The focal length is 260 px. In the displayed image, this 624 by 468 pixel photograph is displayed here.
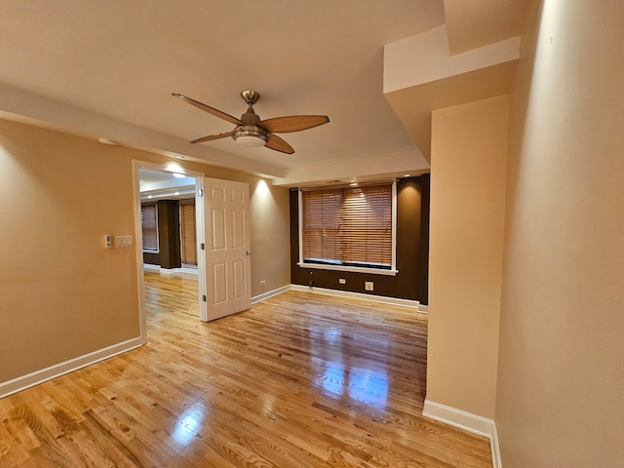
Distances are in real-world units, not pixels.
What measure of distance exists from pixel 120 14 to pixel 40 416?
108 inches

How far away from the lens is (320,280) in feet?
17.3

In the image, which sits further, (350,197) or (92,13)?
(350,197)

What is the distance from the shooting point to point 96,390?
2230 mm

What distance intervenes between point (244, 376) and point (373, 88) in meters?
2.75

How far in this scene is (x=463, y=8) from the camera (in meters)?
1.14

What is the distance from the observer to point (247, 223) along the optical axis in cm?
434

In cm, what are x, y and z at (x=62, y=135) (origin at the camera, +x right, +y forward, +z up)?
(-235, 246, 93)

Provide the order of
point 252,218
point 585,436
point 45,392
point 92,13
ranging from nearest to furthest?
point 585,436, point 92,13, point 45,392, point 252,218

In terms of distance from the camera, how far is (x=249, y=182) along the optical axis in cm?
450

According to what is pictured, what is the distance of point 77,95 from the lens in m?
2.15

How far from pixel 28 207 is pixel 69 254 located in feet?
1.71

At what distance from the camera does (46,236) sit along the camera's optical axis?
2.39 metres

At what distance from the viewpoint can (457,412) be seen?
1.82m

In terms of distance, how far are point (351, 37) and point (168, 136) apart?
8.15ft

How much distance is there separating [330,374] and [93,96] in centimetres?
320

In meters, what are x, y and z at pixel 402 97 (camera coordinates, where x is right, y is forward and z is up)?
(0.57, 1.65, 0.87)

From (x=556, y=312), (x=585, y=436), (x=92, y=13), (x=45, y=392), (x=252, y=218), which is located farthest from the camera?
(x=252, y=218)

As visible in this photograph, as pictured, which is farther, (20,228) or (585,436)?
(20,228)

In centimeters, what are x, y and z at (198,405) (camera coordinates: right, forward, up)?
(-89, 205, -134)

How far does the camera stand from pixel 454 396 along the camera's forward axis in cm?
183

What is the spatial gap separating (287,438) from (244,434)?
0.96ft
